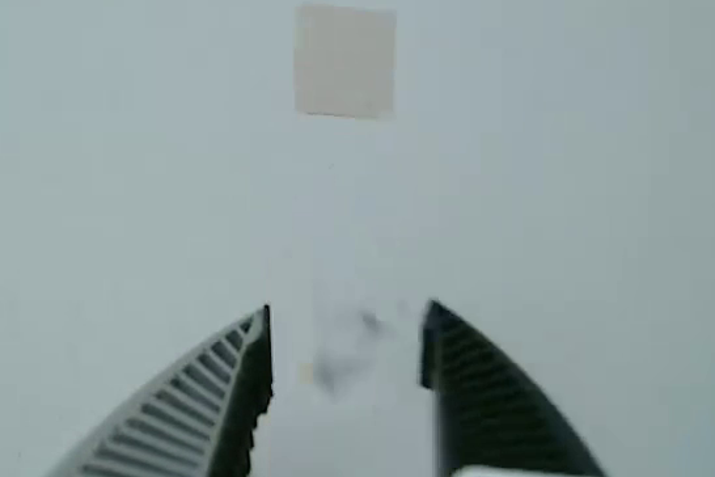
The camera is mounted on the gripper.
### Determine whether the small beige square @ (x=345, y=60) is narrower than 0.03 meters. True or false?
False

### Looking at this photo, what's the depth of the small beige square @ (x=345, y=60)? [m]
0.301

